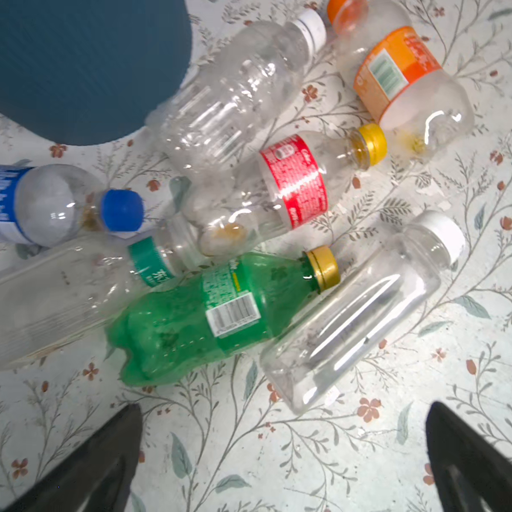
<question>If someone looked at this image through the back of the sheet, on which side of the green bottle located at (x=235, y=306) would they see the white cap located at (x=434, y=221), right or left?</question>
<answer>left</answer>
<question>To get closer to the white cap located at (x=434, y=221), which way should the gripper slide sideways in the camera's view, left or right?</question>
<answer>right</answer>
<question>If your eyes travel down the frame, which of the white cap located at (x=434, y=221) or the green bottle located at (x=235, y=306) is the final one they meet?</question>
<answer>the green bottle</answer>
